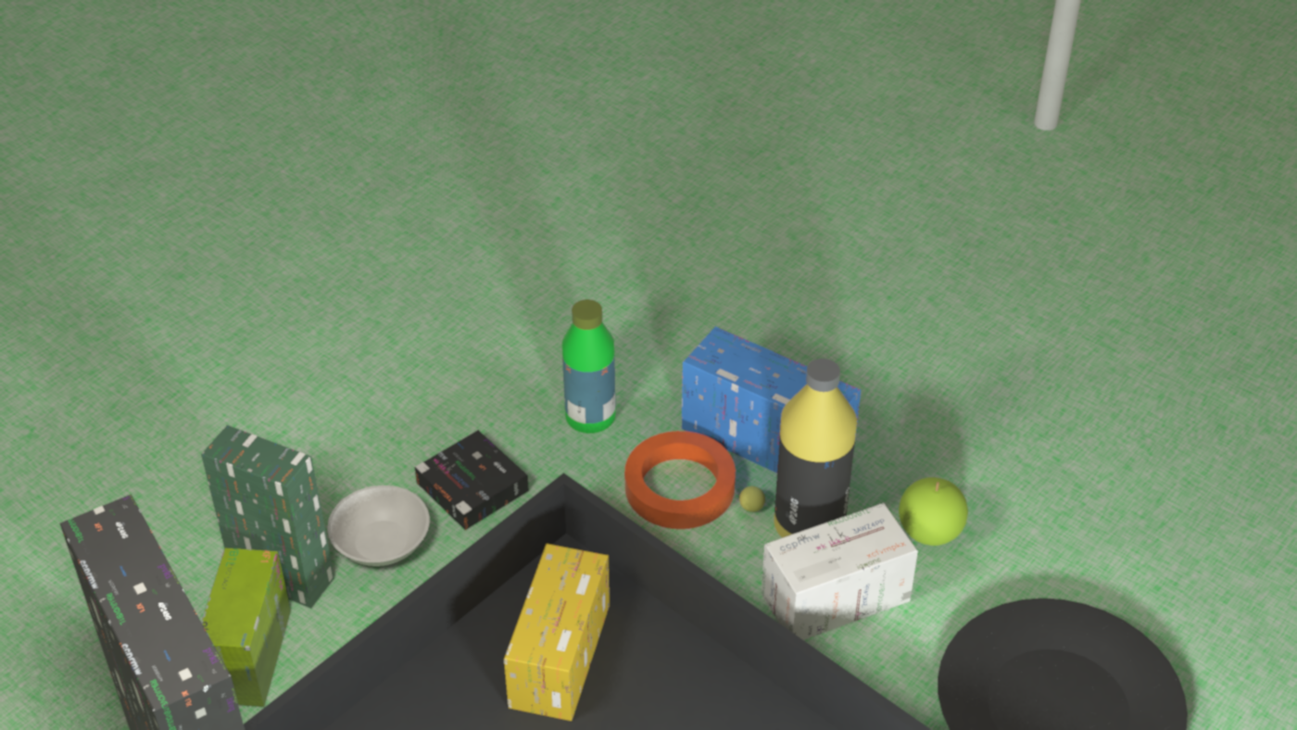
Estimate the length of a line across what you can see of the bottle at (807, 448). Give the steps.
Actual size ~ 6.8 cm
Edge pixels: (779, 446), (853, 452)
Apparent size = sqrt((853 - 779)**2 + (452 - 446)**2) = 74 px
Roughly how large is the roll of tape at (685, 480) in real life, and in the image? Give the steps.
Actual size ~ 10.7 cm
Edge pixels: (624, 480), (734, 480)
Apparent size = 734 - 624 = 110 px
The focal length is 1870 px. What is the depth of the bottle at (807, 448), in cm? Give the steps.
Distance = focal length * actual size / apparent size = 1870 * 6.8 / 74 = 171.8 cm
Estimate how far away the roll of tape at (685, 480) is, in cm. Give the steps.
Distance = focal length * actual size / apparent size = 1870 * 10.7 / 110 = 181.9 cm
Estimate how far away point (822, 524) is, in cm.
172.3
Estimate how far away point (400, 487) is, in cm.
181.6
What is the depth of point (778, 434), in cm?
183.0
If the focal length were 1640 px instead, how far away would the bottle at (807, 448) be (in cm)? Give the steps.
Distance = focal length * actual size / apparent size = 1640 * 6.8 / 74 = 150.7 cm
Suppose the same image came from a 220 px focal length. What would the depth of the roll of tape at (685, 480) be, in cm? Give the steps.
Distance = focal length * actual size / apparent size = 220 * 10.7 / 110 = 21.4 cm
